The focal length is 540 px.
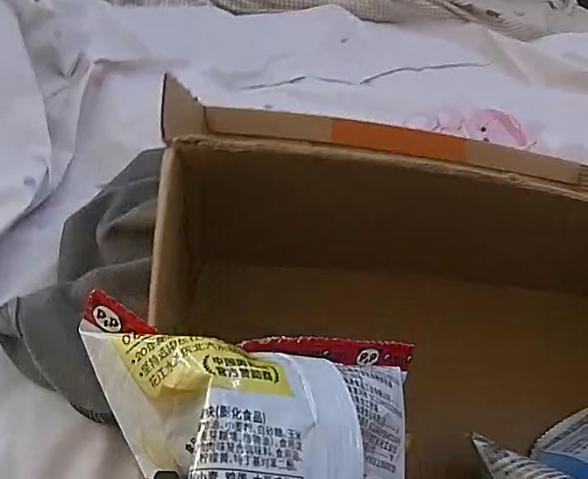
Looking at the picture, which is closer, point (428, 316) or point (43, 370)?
point (43, 370)

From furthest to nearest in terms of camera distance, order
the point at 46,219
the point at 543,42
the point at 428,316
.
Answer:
the point at 543,42 → the point at 46,219 → the point at 428,316

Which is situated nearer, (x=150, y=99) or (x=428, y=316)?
(x=428, y=316)

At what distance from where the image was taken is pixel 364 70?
2.075 ft

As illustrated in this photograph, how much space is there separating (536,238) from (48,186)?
0.342 metres

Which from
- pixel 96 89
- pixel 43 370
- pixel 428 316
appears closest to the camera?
pixel 43 370

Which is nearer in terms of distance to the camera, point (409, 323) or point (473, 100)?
point (409, 323)

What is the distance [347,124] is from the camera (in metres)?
0.361

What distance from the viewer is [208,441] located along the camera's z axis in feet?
0.302

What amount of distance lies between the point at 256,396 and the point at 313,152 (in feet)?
0.324

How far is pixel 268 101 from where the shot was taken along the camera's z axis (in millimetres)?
527

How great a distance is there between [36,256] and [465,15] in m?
0.742

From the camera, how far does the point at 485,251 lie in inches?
9.63

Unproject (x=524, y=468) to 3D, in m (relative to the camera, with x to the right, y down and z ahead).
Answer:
(0.102, 0.094, 0.204)

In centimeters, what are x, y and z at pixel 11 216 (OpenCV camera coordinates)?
(-19.8, -2.4, 34.7)

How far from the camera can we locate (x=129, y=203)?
0.340 meters

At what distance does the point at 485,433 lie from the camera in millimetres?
249

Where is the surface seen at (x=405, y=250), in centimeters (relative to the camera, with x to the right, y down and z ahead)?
(5.2, 0.4, 24.9)

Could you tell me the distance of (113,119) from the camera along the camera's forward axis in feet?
1.451

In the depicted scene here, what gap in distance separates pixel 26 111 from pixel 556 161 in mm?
420

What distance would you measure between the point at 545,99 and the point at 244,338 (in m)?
0.563

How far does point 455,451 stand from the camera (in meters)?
0.243

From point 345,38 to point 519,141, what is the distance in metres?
0.309
